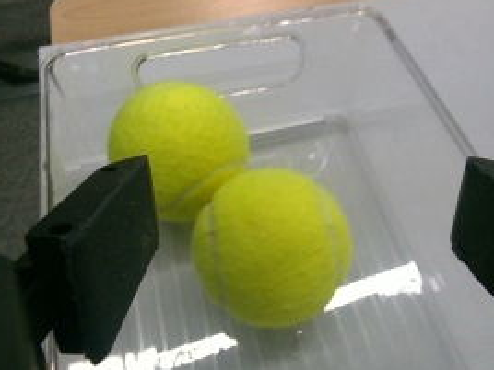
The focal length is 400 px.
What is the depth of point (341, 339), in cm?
18.8
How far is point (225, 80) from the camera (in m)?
0.266
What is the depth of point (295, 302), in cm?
14.9
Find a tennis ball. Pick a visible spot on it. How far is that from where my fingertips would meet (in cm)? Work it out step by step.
Where the fingertips would meet: pixel (297, 198), depth: about 10.8 cm
Tennis ball: pixel (270, 245), depth: about 14.2 cm
Forward = object depth - fingertip depth = 14.2 - 10.8 = 3.4 cm
Right of the fingertips: about -0.8 cm
Down from the fingertips: about 1.5 cm
Straight-line distance = sqrt(forward^2 + right^2 + down^2) = sqrt(3.4^2 + (-0.8)^2 + 1.5^2) = 3.8 cm
